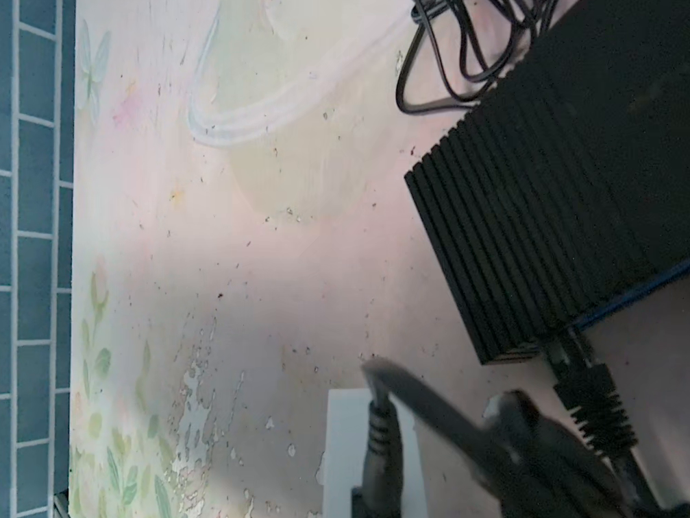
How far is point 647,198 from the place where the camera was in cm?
10.5

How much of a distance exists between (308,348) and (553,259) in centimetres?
14.4

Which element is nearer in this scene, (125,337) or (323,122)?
(323,122)

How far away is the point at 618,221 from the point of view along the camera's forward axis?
109 mm

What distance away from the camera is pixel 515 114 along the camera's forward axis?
132mm

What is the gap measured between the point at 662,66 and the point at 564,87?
0.071ft

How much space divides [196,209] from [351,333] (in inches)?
6.92

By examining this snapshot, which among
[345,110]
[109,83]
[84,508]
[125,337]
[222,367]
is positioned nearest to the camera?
[345,110]

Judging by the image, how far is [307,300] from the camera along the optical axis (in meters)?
0.240

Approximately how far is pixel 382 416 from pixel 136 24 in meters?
0.448

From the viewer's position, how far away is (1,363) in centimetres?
58.7

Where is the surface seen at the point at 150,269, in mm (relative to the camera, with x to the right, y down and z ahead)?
(-160, 12, 400)

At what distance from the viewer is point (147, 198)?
0.408 meters

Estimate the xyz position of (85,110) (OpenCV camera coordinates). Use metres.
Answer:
(-0.275, -0.142, 0.546)

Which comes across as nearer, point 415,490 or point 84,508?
point 415,490

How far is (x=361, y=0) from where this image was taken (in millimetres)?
226

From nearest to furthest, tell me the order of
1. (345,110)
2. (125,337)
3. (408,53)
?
(408,53) → (345,110) → (125,337)

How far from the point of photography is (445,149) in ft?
0.489

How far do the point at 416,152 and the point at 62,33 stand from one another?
0.605m

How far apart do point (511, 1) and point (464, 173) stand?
6.1 cm

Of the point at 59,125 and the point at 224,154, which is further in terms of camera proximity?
the point at 59,125

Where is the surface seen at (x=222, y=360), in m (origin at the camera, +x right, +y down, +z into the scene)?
(-0.079, 0.064, 0.302)

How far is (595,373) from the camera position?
11.8 cm
